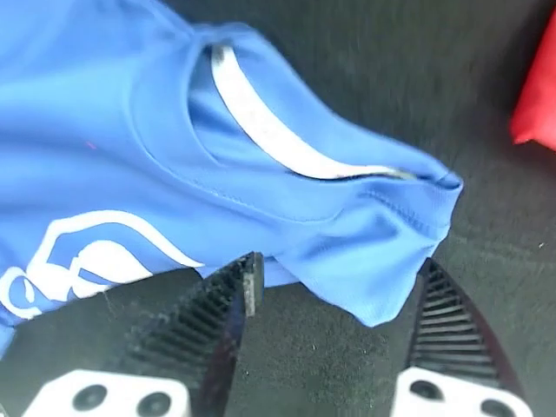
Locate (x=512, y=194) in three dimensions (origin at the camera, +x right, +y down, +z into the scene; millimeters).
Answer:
(119, -4, 198)

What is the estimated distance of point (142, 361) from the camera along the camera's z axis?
0.084 metres

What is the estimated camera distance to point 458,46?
0.572 feet

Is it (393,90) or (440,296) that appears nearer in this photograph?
(440,296)

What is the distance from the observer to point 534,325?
227 mm

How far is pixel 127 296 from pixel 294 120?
148 millimetres

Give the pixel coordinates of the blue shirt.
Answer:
[261,174]

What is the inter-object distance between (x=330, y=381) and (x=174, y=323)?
0.183m

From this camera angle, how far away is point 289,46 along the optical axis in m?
0.178

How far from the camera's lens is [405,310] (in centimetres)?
22.4

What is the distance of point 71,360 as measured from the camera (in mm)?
255

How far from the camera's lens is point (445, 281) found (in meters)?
0.113

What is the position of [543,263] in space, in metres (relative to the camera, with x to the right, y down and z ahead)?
(0.145, 0.033, 0.212)

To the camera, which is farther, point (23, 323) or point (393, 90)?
point (23, 323)

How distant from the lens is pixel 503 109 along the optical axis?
0.602 ft

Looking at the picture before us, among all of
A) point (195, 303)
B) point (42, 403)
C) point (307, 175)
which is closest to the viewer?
point (42, 403)

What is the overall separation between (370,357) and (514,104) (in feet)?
0.521

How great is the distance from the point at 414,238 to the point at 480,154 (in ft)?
0.191
